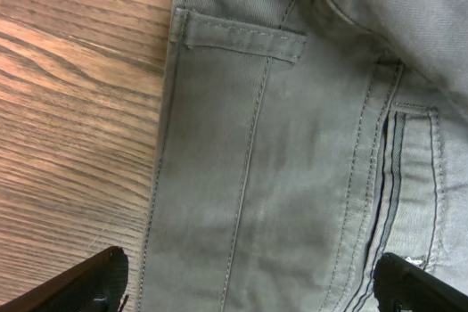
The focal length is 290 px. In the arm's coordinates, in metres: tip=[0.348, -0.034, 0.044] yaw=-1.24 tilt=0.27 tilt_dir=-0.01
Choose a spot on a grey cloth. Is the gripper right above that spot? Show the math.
Grey cloth: at (348, 151)
Going straight down, the gripper lands at: (242, 207)
Error right in the image ≈ 0.052 m
Error up in the image ≈ 0.029 m
Image right, in the arm's axes = (cos(yaw), sin(yaw)) = (cos(-1.24), sin(-1.24)) = (0.325, -0.946)
Image up, in the arm's axes = (-sin(yaw), cos(yaw)) = (0.946, 0.325)
Move = error right · image right + error up · image up = 0.052 · (0.325, -0.946) + 0.029 · (0.946, 0.325) = (0.044, -0.040) m
New position = tip + move = (0.348, -0.034) + (0.044, -0.040) = (0.392, -0.074) m
Distance to move = √(0.044² + (-0.040)²) = 0.059 m
Lined up (within 0.02 m)? 0.059 ≥ 0.02, so no
